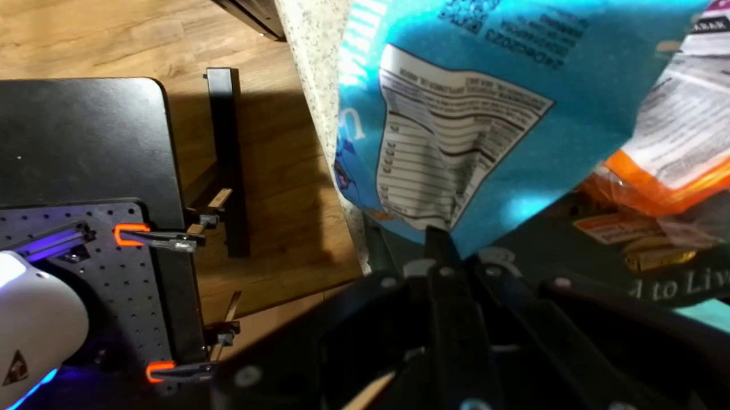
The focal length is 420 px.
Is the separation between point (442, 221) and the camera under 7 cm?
No
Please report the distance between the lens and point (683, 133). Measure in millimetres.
Maybe 333 mm.
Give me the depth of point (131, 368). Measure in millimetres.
It's 631 mm away.
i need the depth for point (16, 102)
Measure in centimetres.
About 50.4 cm from the camera.
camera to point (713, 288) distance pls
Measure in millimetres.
Close to 319 mm.
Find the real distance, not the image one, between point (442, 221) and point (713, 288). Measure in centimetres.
Roughly 29.3 cm.
